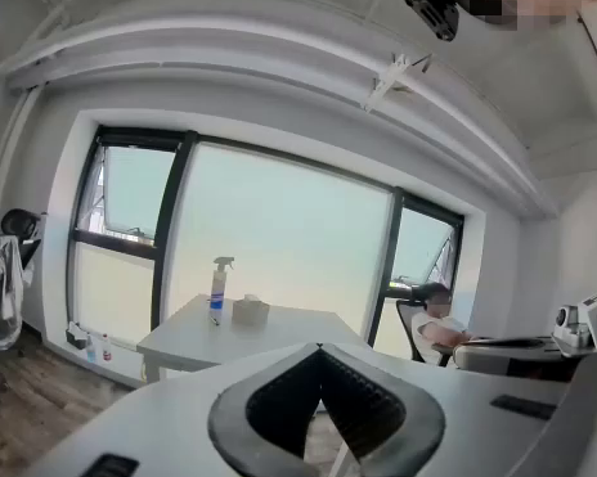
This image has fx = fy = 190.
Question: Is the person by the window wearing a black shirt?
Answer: No, the person's shirt is white.

Question: Report the depth value at the point at <449, 256>. I need it in m.
Answer: 1.64 m, roughly.

Question: Next, the distance between the point at <449, 256> and the point near <251, 311>. I need it in m.
Answer: Straight line: 1.96 m.

Question: Check the photo: how much farther is the point at <386, 116> than the point near <251, 311>? I need it in m.
Answer: My estimate is 0.27 m.

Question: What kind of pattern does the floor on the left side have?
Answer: The floor has a wood-grain pattern.

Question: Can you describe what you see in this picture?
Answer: A wide-angle view of a white room shows dark gripper jaws in front, a table with a spray bottle and a small box on it, dark-framed windows, and a person seated at the right.

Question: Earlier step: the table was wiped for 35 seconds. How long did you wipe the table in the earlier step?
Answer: 35 seconds

